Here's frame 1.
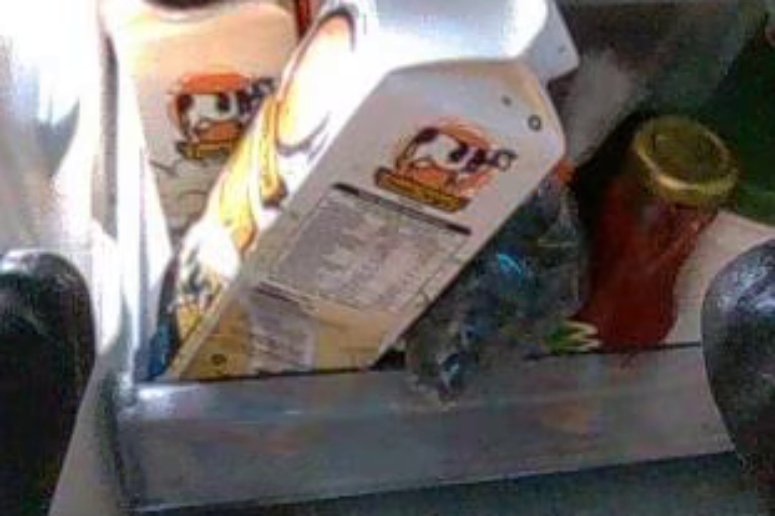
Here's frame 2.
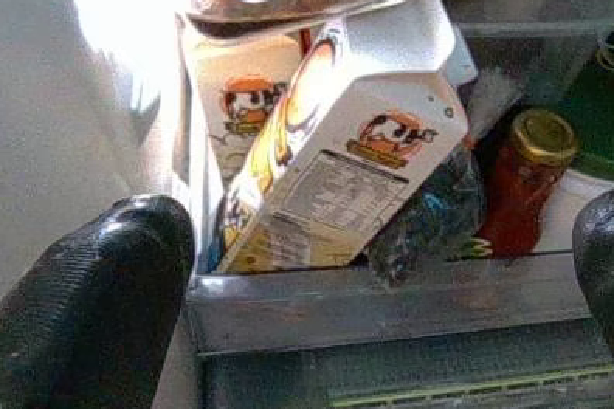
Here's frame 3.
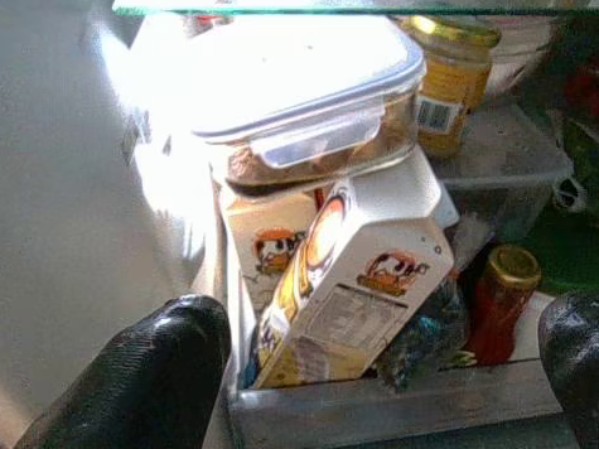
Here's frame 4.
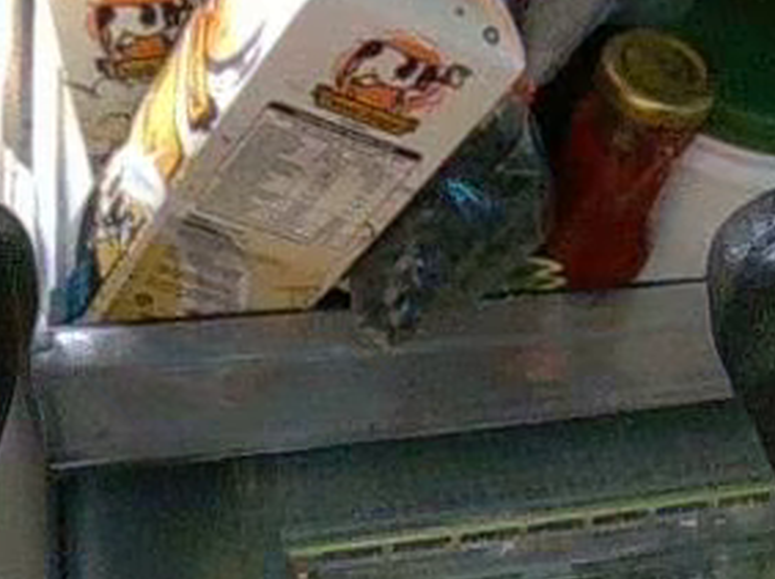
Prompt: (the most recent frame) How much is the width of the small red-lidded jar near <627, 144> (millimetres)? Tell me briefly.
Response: The small red-lidded jar near <627, 144> measures 38 mm across.

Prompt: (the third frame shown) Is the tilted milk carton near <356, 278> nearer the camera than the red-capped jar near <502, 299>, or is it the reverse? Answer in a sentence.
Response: Comparing how far the tilted milk carton near <356, 278> and the red-capped jar near <502, 299> are from the camera, the nearer is the tilted milk carton.

